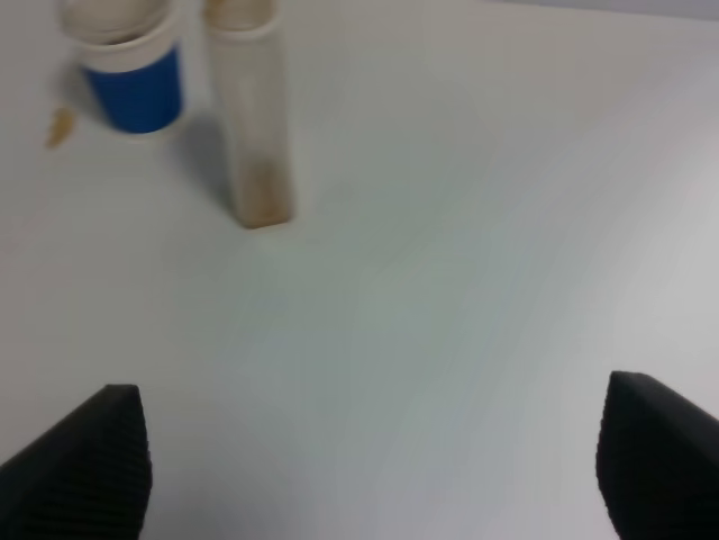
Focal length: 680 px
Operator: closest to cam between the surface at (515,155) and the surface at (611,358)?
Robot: surface at (611,358)
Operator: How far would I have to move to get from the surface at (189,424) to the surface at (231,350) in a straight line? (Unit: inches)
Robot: 2.0
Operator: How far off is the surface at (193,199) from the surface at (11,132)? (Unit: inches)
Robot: 6.1
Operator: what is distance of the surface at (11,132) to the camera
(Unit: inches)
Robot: 20.1
